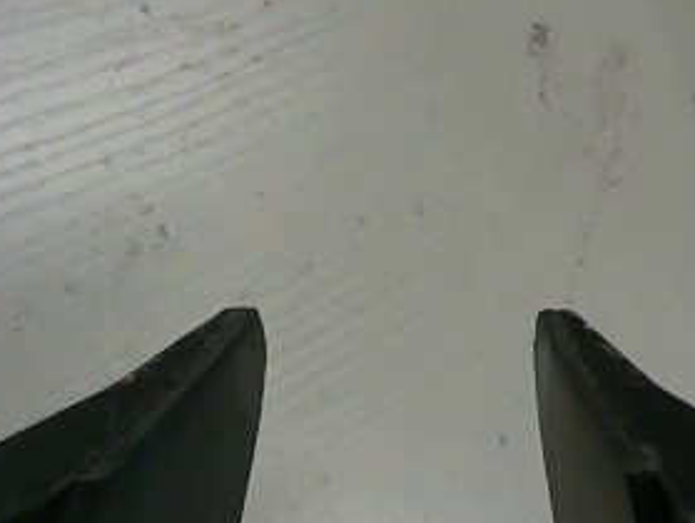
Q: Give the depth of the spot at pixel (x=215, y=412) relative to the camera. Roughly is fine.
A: In camera coordinates, the spot at pixel (x=215, y=412) has a depth of 126 mm.
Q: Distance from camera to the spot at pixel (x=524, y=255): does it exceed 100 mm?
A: Yes.
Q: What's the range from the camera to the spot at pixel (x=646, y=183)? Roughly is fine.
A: Relative to the camera, the spot at pixel (x=646, y=183) sits at a depth of 293 mm.
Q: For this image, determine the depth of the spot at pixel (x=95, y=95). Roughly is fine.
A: Along the camera's viewing axis, the spot at pixel (x=95, y=95) is 211 mm out.
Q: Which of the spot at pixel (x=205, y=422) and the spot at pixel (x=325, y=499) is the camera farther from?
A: In this photo, of the spot at pixel (x=205, y=422) and the spot at pixel (x=325, y=499), the more distant one is the spot at pixel (x=325, y=499).
